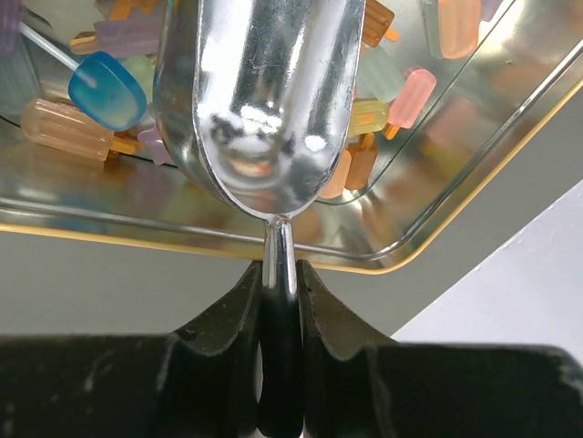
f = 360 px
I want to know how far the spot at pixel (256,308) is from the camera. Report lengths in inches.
4 inches.
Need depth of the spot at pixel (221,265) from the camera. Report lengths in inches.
9 inches.
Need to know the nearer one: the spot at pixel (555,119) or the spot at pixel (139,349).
The spot at pixel (139,349).
